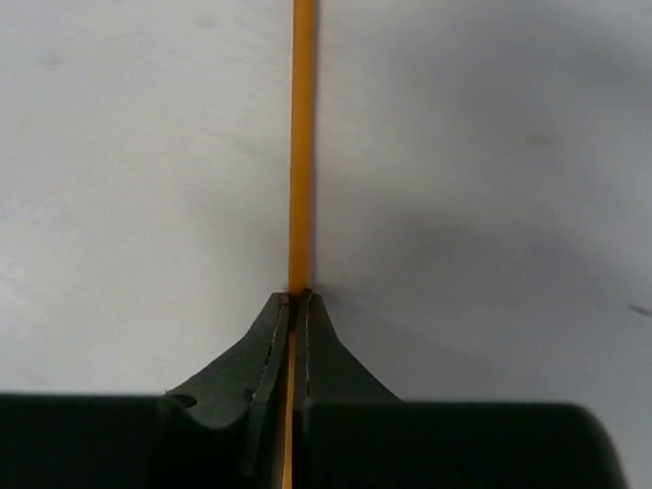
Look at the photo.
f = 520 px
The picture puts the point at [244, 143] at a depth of 133 millimeters.
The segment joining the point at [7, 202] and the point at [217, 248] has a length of 72 millimeters.
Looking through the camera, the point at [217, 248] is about 150 millimeters away.
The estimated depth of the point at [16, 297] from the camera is 181 millimeters.
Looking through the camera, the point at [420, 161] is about 124 millimeters away.
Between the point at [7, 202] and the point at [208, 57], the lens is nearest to the point at [208, 57].
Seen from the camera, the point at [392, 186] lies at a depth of 128 millimeters.
